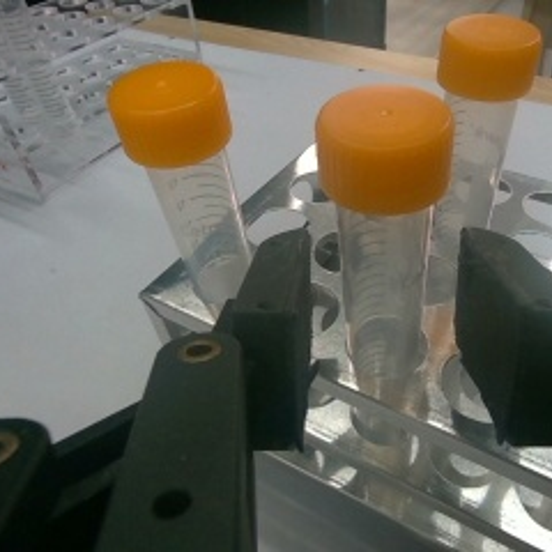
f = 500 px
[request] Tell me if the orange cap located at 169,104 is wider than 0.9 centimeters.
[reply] yes
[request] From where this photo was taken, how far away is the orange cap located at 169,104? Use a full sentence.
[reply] The distance from the camera to the orange cap located at 169,104 is 8.5 centimeters.
